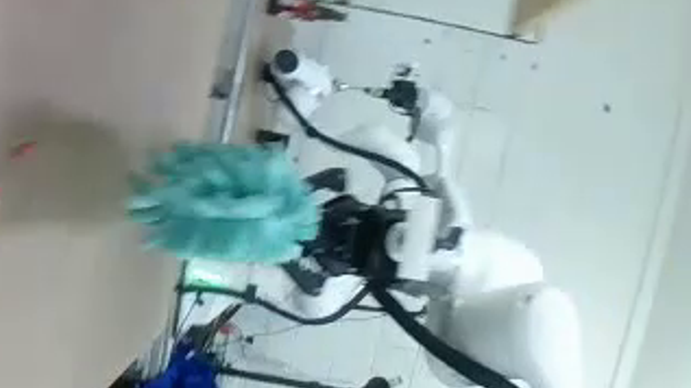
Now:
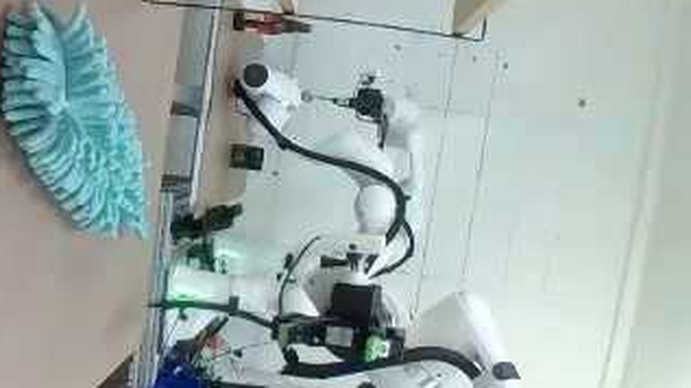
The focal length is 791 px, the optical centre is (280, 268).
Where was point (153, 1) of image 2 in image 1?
out of view
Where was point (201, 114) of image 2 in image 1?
[230, 98]
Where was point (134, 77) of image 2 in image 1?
[178, 58]
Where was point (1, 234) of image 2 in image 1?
[46, 214]
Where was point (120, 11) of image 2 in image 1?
out of view
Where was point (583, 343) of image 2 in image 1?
[593, 350]
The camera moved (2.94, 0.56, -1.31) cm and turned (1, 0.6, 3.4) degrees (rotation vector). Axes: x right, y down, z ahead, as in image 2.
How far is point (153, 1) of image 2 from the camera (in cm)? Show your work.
Same point in image 1: out of view, so can't triangulate
Depth by eye ≈ 81.0 cm
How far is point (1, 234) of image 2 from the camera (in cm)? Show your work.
Same point in image 1: (46, 214)
Lens distortion: too large to triangulate
Depth by eye ≈ 51.8 cm
